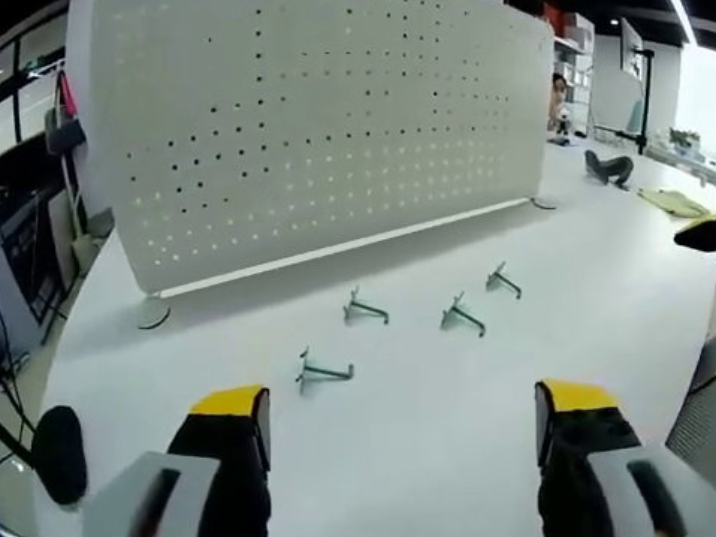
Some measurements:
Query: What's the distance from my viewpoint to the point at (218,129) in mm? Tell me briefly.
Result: 290 mm, roughly.
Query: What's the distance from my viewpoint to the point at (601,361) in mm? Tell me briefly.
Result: 226 mm, roughly.
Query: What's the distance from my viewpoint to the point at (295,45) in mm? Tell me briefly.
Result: 274 mm, roughly.
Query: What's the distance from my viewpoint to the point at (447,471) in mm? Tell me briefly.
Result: 176 mm, roughly.
